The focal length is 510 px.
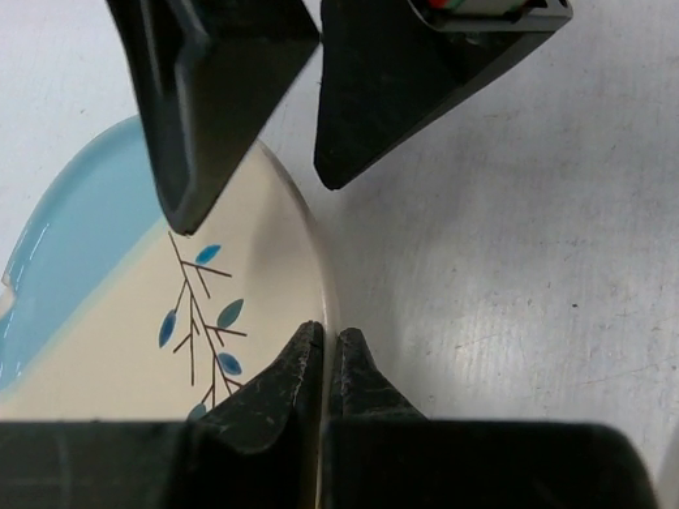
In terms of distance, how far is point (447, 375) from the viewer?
19.0 cm

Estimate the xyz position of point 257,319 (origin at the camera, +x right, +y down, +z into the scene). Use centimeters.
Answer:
(-2.9, 2.3, 18.2)

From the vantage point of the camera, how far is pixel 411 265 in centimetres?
20.5

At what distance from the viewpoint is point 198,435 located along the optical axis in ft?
0.130

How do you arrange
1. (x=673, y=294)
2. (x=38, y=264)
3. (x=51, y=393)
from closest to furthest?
(x=673, y=294) < (x=51, y=393) < (x=38, y=264)

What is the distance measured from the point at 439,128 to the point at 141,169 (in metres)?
0.135

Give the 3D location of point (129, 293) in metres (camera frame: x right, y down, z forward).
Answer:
(-0.089, 0.016, 0.218)

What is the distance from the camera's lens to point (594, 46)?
0.663 feet

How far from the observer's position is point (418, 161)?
215 millimetres

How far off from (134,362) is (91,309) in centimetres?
3.7

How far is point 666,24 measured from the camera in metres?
0.195

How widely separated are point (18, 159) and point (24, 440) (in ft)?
1.033

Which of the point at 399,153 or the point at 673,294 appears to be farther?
the point at 399,153

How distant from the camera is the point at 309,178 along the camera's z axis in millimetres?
229

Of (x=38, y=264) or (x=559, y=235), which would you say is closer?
(x=559, y=235)

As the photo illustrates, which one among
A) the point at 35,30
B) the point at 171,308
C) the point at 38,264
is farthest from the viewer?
the point at 35,30

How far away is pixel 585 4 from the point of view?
20.8cm

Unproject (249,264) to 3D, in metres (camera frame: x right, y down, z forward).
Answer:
(-0.033, 0.004, 0.188)

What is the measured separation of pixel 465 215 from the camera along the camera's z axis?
202 millimetres

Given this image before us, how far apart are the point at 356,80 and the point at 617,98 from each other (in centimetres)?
10.9

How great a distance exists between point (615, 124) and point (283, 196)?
128 millimetres

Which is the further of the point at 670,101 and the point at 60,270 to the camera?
the point at 60,270

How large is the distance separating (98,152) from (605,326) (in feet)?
0.786
